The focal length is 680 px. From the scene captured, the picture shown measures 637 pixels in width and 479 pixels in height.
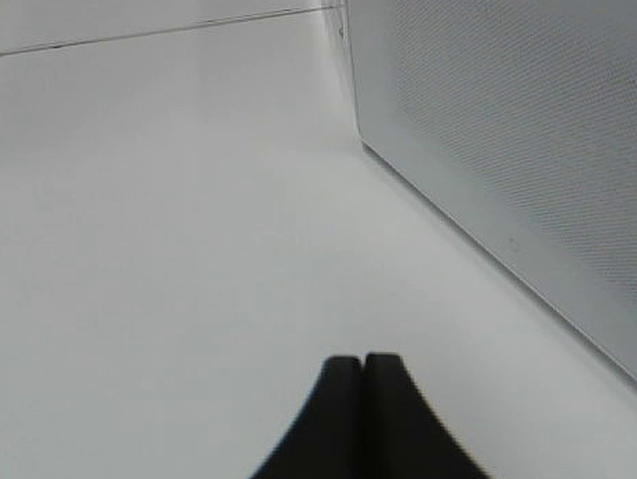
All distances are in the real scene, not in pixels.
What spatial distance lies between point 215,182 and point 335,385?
1.541 ft

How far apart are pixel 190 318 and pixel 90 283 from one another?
0.285ft

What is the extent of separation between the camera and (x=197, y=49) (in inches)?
27.55

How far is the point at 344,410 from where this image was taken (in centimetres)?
9.6

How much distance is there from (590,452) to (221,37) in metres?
0.531

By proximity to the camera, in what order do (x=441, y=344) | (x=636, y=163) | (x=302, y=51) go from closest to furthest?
(x=636, y=163) → (x=441, y=344) → (x=302, y=51)

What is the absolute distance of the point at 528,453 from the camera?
37.6 centimetres

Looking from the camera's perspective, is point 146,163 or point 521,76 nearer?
point 521,76

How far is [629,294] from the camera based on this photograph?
1.150 ft

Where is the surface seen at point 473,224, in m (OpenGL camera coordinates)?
(0.108, 0.011, -0.469)

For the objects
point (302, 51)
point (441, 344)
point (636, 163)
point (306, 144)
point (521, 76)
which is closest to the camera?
point (636, 163)

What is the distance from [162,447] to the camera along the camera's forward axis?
1.344 feet

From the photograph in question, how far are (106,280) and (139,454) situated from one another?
143 mm

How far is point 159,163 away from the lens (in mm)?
587

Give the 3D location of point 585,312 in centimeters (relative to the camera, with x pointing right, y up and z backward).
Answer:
(16.0, -4.4, -40.2)

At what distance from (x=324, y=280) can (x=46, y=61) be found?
1.400 ft

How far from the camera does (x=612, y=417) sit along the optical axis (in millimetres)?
383

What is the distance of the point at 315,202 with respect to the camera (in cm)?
53.1

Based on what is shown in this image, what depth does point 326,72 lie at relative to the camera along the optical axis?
0.646m

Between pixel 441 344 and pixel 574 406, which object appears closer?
pixel 574 406

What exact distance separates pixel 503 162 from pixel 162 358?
0.250m

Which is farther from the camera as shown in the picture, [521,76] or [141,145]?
[141,145]

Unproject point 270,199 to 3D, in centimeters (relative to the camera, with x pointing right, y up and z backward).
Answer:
(-3.7, 3.2, -53.9)
